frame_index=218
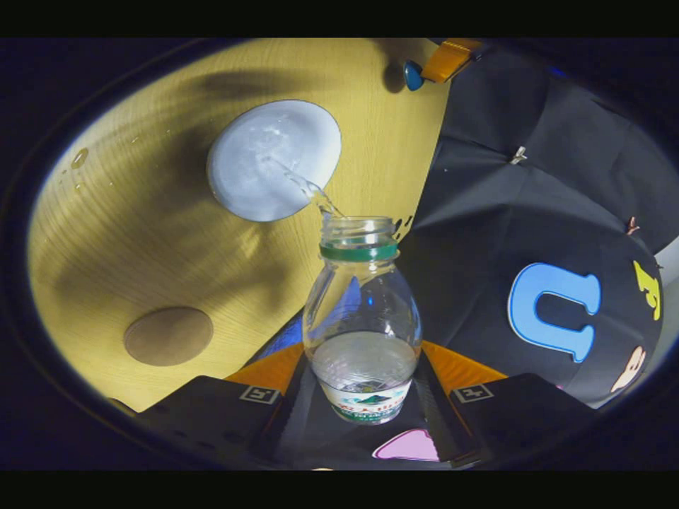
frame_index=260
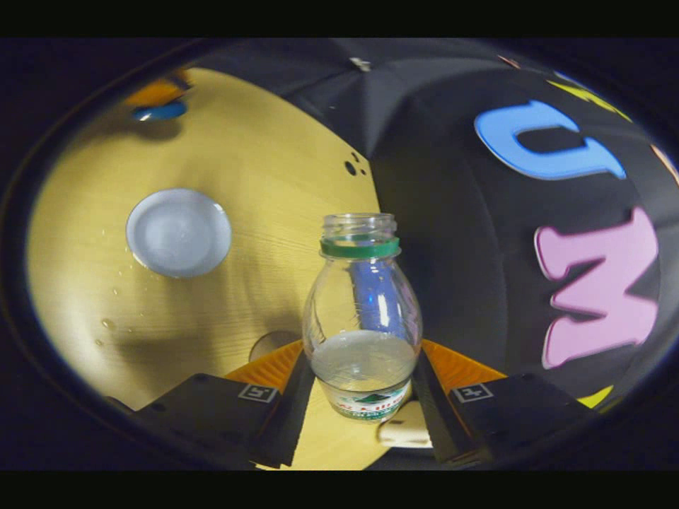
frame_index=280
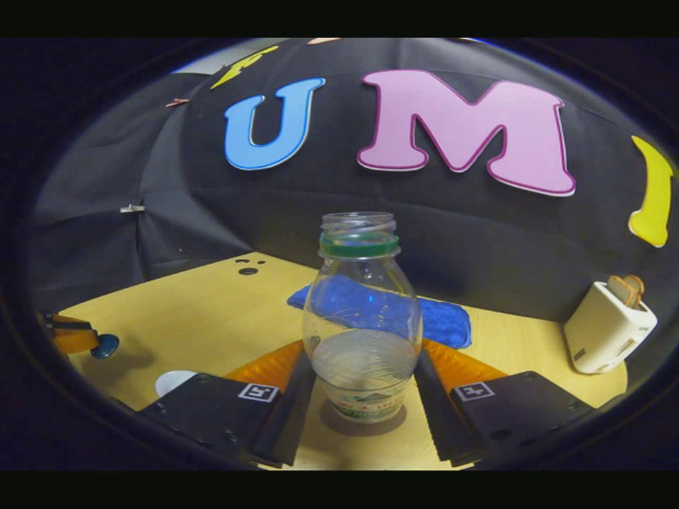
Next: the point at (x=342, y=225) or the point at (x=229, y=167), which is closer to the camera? the point at (x=342, y=225)
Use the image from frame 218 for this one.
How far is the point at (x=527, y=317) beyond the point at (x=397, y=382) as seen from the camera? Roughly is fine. 26 centimetres
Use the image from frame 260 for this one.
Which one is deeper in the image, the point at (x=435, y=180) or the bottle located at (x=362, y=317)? the point at (x=435, y=180)
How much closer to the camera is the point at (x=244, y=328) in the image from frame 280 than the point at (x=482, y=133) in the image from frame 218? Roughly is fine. 8 centimetres
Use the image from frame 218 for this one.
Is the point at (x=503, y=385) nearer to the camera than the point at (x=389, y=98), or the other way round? the point at (x=503, y=385)
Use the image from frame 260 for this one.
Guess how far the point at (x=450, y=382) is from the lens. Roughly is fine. 7 centimetres
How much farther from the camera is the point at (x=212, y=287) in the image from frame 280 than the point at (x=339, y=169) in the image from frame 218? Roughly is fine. 23 centimetres
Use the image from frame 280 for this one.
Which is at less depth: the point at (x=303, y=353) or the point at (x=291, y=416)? the point at (x=291, y=416)
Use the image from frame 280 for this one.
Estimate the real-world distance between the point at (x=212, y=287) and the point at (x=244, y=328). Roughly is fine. 20 centimetres
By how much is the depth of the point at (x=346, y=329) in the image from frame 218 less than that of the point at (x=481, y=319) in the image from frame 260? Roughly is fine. 28 centimetres
